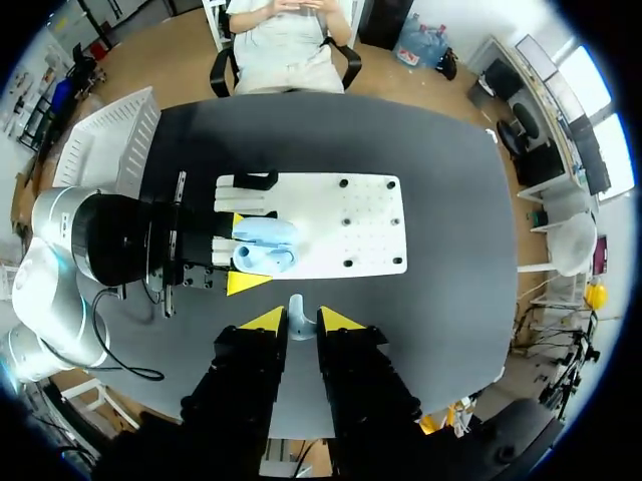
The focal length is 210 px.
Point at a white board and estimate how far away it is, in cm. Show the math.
Location: (351, 225)
Endpoints: (309, 174), (311, 278)
Apparent size = √((311 − 309)² + (278 − 174)²) = 104 px
Real size ≈ 15.6 cm
Depth = focal length × real size / apparent size = 210 × 15.6 / 104 = 31.5 cm
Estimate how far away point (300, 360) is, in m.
0.286
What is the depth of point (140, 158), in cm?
29.3
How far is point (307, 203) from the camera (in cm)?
31.2
